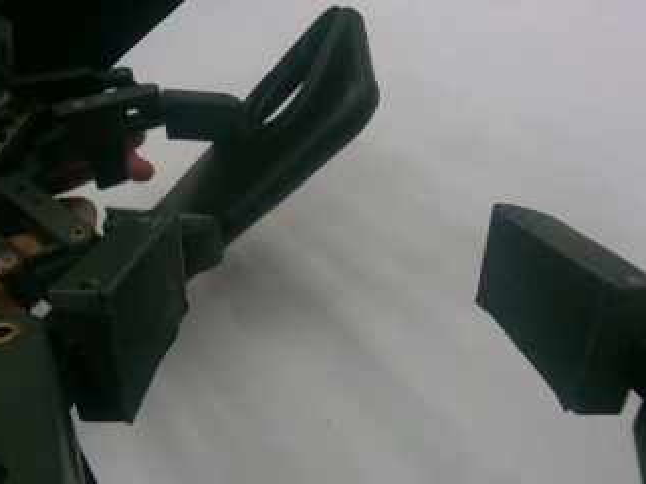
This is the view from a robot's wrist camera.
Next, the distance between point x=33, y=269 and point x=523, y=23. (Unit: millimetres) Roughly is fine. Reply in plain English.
The segment joining point x=33, y=269 and point x=523, y=23 has a length of 319 mm.
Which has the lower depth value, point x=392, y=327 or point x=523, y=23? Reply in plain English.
Of point x=392, y=327 and point x=523, y=23, the lower depth value goes to point x=392, y=327.
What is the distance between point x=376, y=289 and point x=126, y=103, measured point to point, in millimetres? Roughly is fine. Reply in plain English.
Point x=126, y=103 lies at a distance from point x=376, y=289 of about 153 mm.
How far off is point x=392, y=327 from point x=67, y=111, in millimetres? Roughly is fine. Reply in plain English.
The 3D distance between point x=67, y=111 and point x=392, y=327 comes to 180 mm.
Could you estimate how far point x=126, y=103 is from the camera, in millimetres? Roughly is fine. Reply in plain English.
The estimated depth of point x=126, y=103 from the camera is 193 mm.
